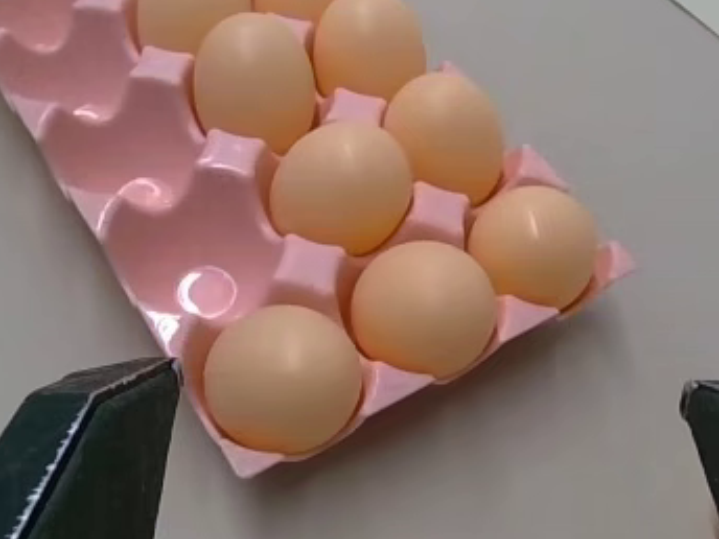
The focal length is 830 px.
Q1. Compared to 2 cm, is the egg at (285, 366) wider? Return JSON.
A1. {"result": true}

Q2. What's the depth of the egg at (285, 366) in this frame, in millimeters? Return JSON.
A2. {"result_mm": 197}

